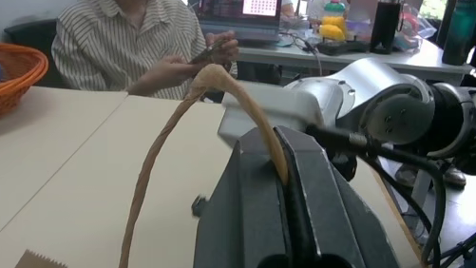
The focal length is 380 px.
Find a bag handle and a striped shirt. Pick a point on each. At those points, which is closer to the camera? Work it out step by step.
Bag handle: at (208, 78), depth ≈ 9.3 cm
Striped shirt: at (101, 51), depth ≈ 95.9 cm
Comparison: 9.3 < 95.9
Closer to the camera: bag handle
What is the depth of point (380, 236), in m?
0.062
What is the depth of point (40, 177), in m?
0.474
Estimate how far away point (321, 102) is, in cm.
28.6
